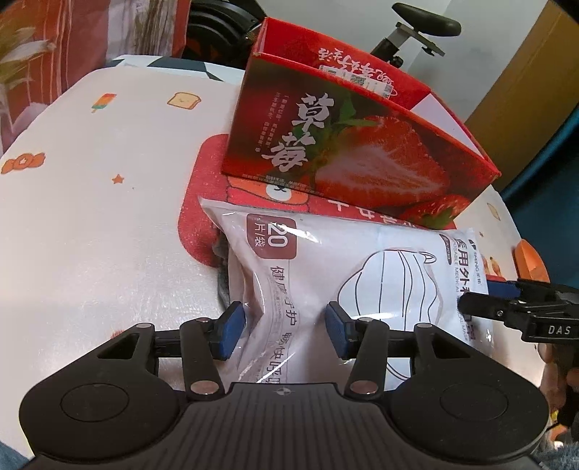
> Next: the surface at (483,79) or the patterned tablecloth @ (101,225), which is closer to the camera?
1) the patterned tablecloth @ (101,225)
2) the surface at (483,79)
1
> depth of the surface at (132,318)
1) 108 mm
2) 160 mm
3) 72 mm
4) 49 mm
2
> Please estimate how far the surface at (483,79) lies from the patterned tablecloth @ (101,225).
1) 984 mm
2) 496 mm
1
> depth from camera for the surface at (322,423)
1) 97 mm
2) 48 mm
3) 193 mm
4) 388 mm
2
